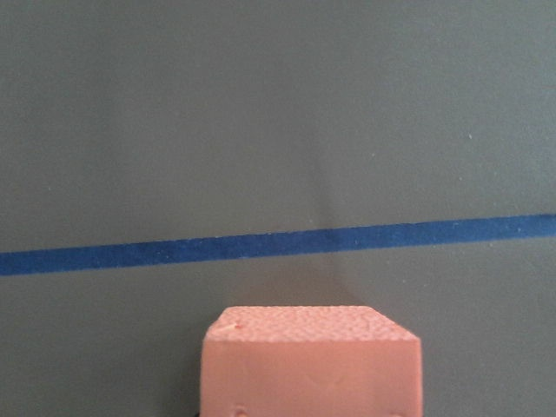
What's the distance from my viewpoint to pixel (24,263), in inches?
6.7 inches.
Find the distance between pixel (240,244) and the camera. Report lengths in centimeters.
That's 17.1 centimeters.
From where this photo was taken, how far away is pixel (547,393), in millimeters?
The camera is 166 millimeters from pixel (547,393).
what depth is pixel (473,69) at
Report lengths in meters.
Maybe 0.179 meters.
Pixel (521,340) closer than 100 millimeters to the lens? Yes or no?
No.
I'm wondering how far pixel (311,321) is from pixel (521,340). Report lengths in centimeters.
It's about 9.6 centimeters.
